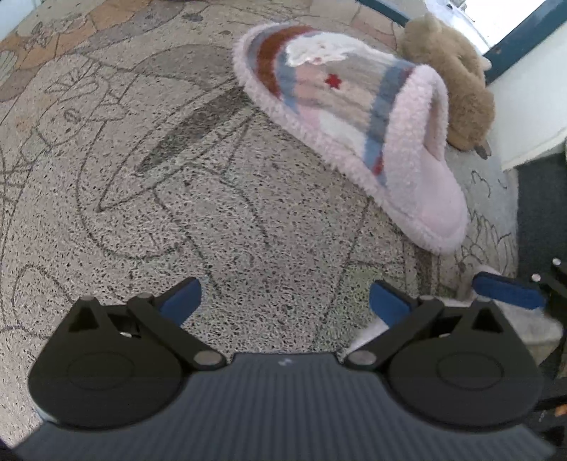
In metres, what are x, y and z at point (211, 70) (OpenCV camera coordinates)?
(-0.070, -0.140, 0.213)

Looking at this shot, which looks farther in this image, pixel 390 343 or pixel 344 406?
pixel 390 343

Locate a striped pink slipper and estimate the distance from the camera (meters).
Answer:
[354, 117], 0.160 meters

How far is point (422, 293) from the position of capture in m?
0.212

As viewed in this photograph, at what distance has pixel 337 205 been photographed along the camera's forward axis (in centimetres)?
21.0

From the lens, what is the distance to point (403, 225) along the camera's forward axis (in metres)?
0.204

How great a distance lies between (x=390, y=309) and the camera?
0.107 meters

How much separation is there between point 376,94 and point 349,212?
9.8 cm

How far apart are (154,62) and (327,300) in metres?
0.264

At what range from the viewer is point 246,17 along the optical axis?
248mm

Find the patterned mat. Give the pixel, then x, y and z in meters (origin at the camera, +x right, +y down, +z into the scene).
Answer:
[177, 177], at (-0.079, -0.031, 0.180)

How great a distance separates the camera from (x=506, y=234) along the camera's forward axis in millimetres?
280

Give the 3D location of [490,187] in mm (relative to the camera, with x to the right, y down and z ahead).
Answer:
(294, -46, 291)

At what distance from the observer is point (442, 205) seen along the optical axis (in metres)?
0.209

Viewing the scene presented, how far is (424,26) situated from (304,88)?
9.88 inches

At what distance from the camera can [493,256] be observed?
258mm

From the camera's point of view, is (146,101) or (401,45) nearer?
(146,101)

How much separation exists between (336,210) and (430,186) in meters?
0.092

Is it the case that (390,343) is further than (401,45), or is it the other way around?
(401,45)
